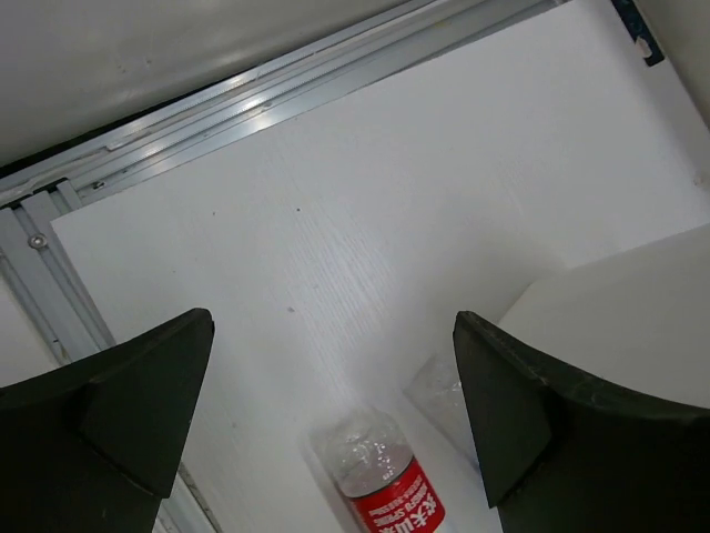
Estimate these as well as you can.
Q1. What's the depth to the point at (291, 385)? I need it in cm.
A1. 37.0 cm

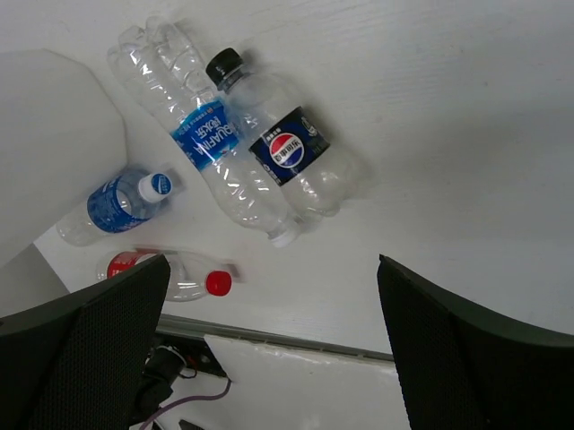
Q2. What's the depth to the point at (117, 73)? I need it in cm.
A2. 34.0 cm

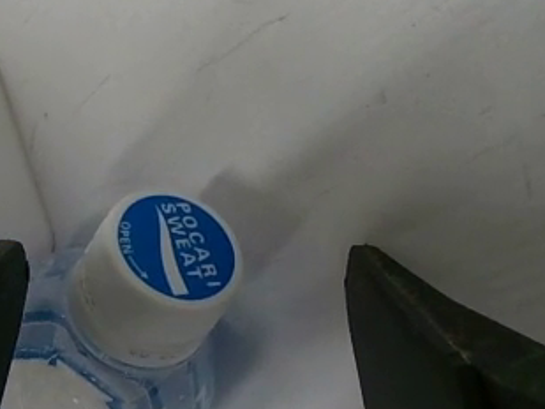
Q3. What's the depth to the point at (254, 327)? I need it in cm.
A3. 18.0 cm

